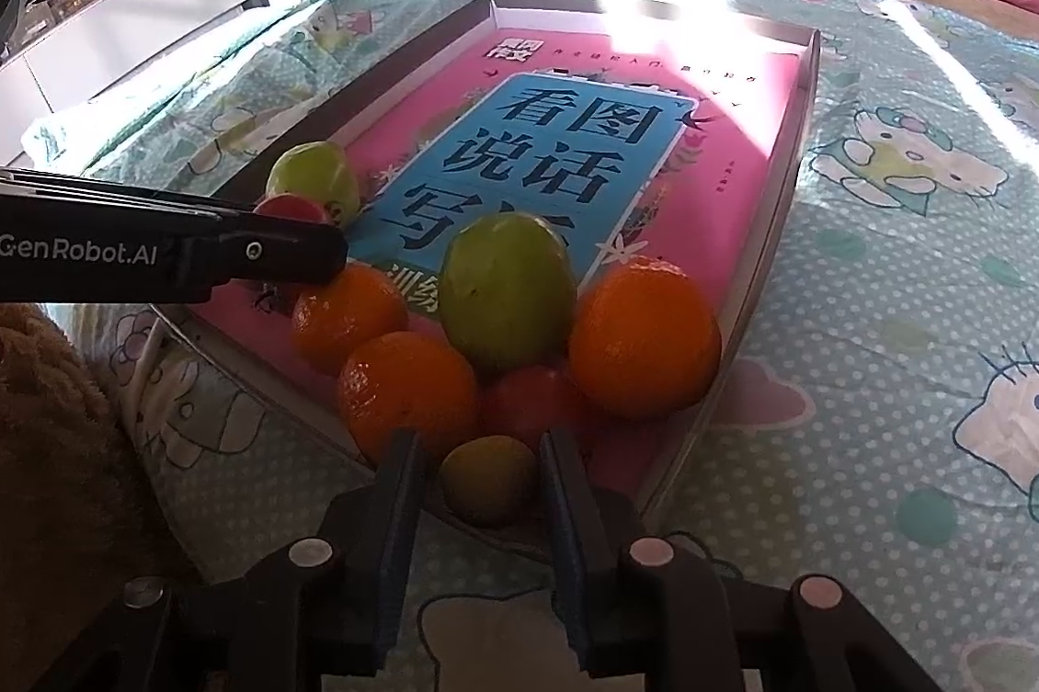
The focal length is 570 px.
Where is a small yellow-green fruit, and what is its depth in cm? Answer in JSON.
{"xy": [489, 479], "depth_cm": 11.9}
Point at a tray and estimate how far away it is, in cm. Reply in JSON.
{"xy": [768, 244], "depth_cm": 15.7}
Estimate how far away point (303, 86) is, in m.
0.39
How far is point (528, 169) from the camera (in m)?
0.24
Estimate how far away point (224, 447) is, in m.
0.19
